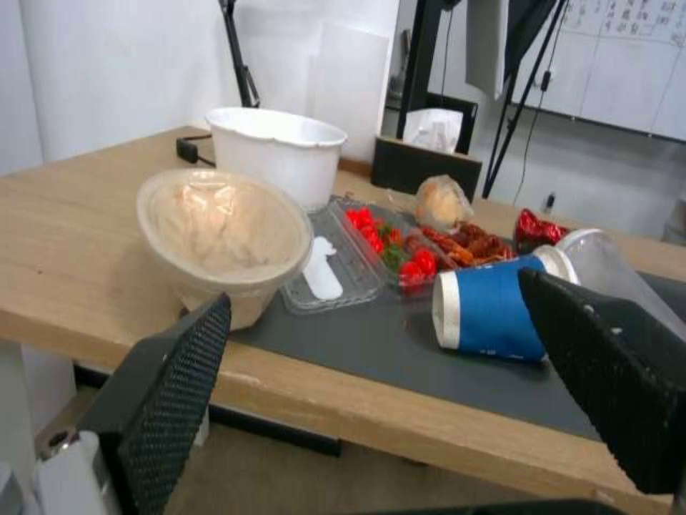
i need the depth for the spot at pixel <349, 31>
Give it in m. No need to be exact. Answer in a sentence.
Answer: Seen from the camera, the spot at pixel <349, 31> lies at a depth of 0.72 m.
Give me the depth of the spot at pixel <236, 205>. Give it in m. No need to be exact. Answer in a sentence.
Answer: From the viewpoint of this photo, the spot at pixel <236, 205> is 0.38 m away.
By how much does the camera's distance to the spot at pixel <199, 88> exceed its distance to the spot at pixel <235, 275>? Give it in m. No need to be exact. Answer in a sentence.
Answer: Behind the spot at pixel <235, 275>, at a greater camera distance, sits the spot at pixel <199, 88>, by 0.60 m.
